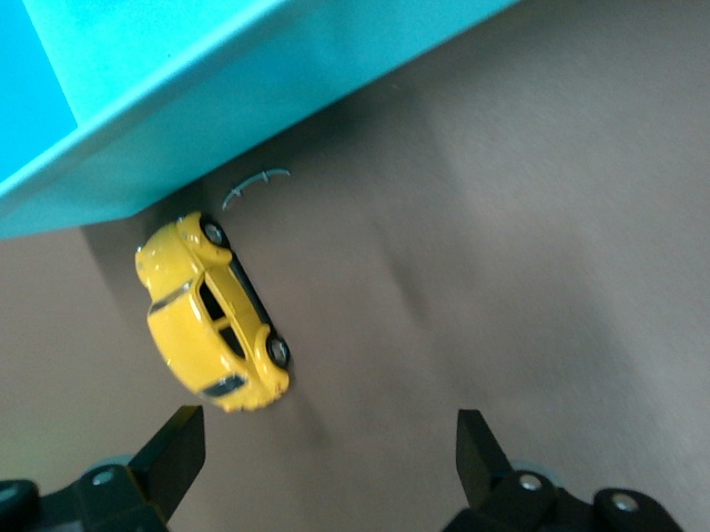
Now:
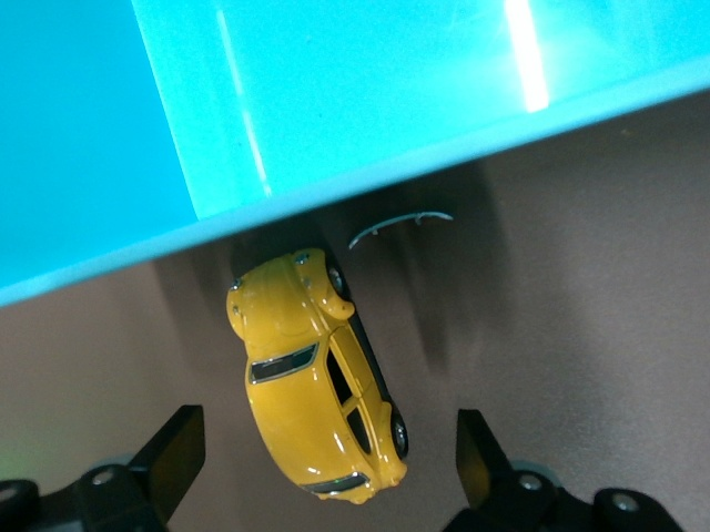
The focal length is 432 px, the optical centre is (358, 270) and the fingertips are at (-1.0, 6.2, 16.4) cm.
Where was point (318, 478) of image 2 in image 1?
[206, 380]
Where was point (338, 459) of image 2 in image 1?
[217, 364]
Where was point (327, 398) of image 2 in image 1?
[200, 316]
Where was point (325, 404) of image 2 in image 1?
[199, 321]
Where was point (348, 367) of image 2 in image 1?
[222, 295]
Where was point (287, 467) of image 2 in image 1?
[183, 375]
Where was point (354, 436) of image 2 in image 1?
[227, 345]
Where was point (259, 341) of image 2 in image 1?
[155, 286]
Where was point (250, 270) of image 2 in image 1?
[151, 236]
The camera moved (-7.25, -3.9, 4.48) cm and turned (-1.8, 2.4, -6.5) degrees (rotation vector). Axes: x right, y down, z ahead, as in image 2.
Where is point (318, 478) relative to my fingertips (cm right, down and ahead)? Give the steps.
Match in image 1: (206, 380)
Lens distortion: small
Without the rotation = (206, 380) rotated by (1.8, -2.4, 6.5) degrees = (176, 348)
Disparity in x = 176 - 318 = -142 px
Pixels from centre = 176 - 358 = -182 px
Depth = (focal length * move right - pixels from centre * move ahead) / disparity = (432 * (-7.25) - (-182) * 4.48) / (-142) = (-3132 - (-815.36)) / (-142) = -2316.64 / (-142) = 16.3 cm
Right of the camera = (x - centre x) * depth / focal length = (318 - 358) * 16.3 / 432 = -1.5 cm
Down from the camera = (y - centre y) * depth / focal length = (478 - 270) * 16.3 / 432 = 7.8 cm
Offset = (right, down, depth) - fingertips = (-1.5, 7.8, 16.3) - (-1.0, 6.2, 16.4) = (-0.5, 1.6, -0.1) cm
If I closed now, would that point be between the fingertips? maybe
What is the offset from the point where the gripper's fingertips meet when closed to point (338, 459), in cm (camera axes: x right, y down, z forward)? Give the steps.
Match in image 1: (217, 364)
Lens distortion: small
Without the rotation = (217, 364) rotated by (1.8, -2.4, 6.5) degrees = (188, 334)
Disparity in x = 188 - 338 = -150 px
Pixels from centre = 188 - 358 = -170 px
Depth = (focal length * move right - pixels from centre * move ahead) / disparity = (432 * (-7.25) - (-170) * 4.48) / (-150) = (-3132 - (-761.6)) / (-150) = -2370.4 / (-150) = 15.8 cm
Right of the camera = (x - centre x) * depth / focal length = (338 - 358) * 15.8 / 432 = -0.7 cm
Down from the camera = (y - centre y) * depth / focal length = (459 - 270) * 15.8 / 432 = 6.9 cm
Offset = (right, down, depth) - fingertips = (-0.7, 6.9, 15.8) - (-1.0, 6.2, 16.4) = (0.3, 0.7, -0.6) cm
If I closed now, would that point be between the fingertips? yes
